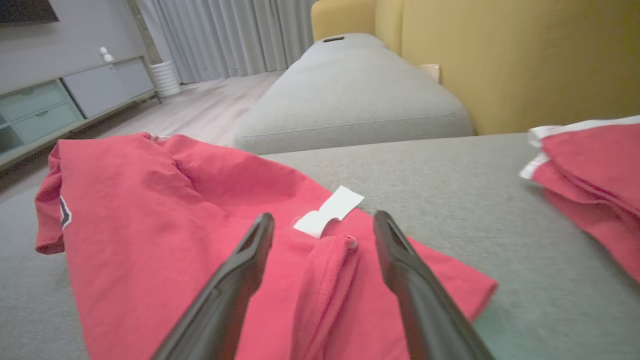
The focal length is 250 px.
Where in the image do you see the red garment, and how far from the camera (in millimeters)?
(165, 225), 179 millimeters

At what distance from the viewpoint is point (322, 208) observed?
21.0 centimetres

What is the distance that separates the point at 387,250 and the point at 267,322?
88 mm

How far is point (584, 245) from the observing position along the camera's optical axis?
161mm

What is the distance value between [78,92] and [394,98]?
2463 millimetres

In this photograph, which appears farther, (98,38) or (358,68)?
(98,38)

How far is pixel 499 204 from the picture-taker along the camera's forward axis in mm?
204

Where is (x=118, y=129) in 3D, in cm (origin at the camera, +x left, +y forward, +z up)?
(173.9, 207.4, 61.6)

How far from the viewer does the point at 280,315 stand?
138 mm

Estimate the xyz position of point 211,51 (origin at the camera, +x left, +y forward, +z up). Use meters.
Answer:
(1.496, 3.321, 2.039)

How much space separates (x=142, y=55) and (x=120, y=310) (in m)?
3.249

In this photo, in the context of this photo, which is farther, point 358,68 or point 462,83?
point 358,68

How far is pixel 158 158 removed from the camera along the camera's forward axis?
0.216 m

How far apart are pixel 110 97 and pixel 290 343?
284.5 cm

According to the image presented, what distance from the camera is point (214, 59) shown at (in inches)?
133.01

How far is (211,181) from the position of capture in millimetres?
224

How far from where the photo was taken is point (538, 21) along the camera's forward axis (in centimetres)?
36.8
